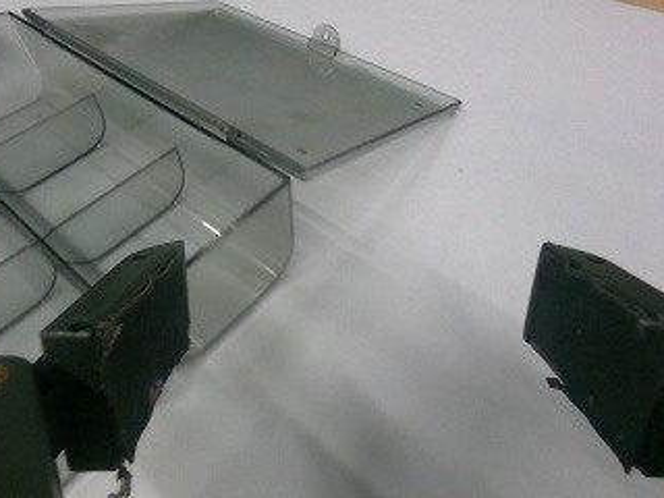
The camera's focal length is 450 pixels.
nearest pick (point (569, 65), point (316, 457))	point (316, 457)
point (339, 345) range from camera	15 centimeters
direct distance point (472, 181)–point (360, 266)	7 centimeters
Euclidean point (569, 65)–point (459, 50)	6 centimeters
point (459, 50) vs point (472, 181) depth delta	7 centimeters
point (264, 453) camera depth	13 centimeters
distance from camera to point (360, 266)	17 centimeters
